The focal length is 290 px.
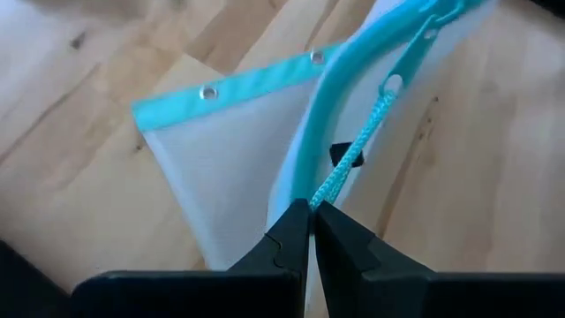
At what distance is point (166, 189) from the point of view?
0.204m

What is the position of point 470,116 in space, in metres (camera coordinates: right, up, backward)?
(0.188, 0.046, -0.287)

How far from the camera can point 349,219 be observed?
0.280 feet

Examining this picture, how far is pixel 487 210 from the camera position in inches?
10.11

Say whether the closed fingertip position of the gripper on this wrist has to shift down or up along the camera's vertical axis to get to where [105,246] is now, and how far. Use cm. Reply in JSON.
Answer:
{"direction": "down", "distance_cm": 3.7}

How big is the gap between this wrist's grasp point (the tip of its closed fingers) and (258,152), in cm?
12.4

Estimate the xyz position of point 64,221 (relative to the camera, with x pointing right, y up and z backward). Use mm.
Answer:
(-144, -39, -185)

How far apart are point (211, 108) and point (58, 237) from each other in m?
0.135

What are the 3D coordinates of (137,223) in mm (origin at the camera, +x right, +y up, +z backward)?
(-100, -42, -194)

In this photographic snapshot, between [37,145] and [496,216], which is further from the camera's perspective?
[496,216]

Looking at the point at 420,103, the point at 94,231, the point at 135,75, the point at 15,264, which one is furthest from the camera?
the point at 420,103

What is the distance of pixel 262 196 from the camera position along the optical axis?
0.216m

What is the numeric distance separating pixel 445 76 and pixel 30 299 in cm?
37.1

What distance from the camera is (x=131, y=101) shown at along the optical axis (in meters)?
0.218

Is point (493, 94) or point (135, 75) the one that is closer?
point (135, 75)

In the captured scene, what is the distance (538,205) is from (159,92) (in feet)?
1.173

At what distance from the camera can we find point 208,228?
20.2 cm

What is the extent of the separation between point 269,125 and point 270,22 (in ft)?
0.353

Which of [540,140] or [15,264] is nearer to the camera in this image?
[15,264]

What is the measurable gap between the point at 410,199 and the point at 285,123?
124mm

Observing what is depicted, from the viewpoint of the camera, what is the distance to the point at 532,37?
1.141 ft

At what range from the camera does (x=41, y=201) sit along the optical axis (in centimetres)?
18.6

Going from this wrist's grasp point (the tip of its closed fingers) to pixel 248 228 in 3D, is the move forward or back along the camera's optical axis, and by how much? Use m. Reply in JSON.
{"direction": "forward", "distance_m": 0.098}

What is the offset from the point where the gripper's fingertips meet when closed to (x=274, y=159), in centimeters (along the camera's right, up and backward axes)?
(-1.8, 2.1, -11.8)

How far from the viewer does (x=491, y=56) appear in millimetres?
321

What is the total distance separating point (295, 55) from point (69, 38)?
18.4 centimetres

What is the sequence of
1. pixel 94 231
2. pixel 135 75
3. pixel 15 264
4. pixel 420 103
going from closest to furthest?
pixel 15 264 < pixel 94 231 < pixel 135 75 < pixel 420 103
